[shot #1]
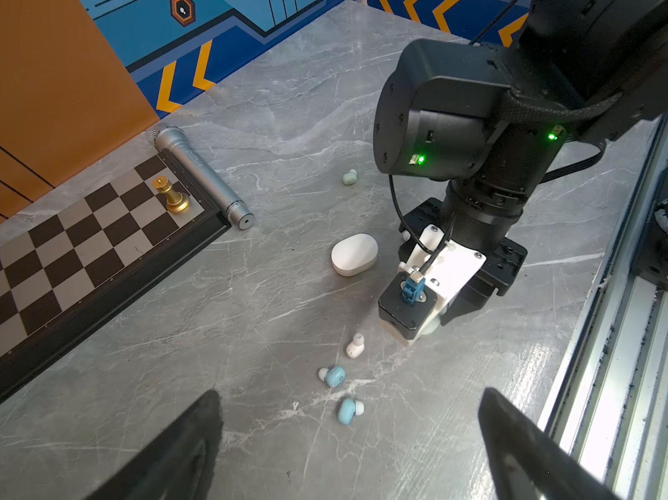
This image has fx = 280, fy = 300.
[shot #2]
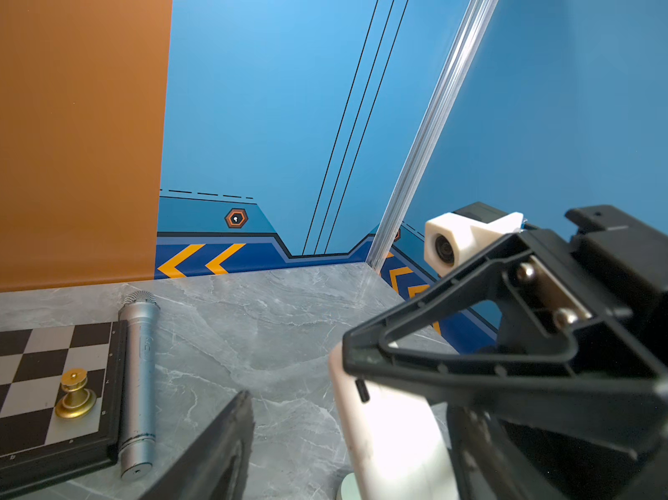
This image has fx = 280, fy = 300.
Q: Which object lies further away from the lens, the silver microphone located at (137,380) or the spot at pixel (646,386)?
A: the silver microphone located at (137,380)
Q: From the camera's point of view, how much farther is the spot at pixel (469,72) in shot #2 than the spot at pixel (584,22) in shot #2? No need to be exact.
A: roughly 171 millimeters
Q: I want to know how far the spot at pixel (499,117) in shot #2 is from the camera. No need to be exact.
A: roughly 619 millimeters
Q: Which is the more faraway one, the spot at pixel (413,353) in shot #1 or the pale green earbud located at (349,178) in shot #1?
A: the pale green earbud located at (349,178) in shot #1
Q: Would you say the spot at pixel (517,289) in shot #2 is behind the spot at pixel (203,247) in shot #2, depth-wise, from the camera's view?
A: no
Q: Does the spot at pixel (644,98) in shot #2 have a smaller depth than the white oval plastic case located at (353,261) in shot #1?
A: no
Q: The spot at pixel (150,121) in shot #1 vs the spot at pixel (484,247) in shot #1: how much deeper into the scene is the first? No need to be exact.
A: roughly 333 millimeters
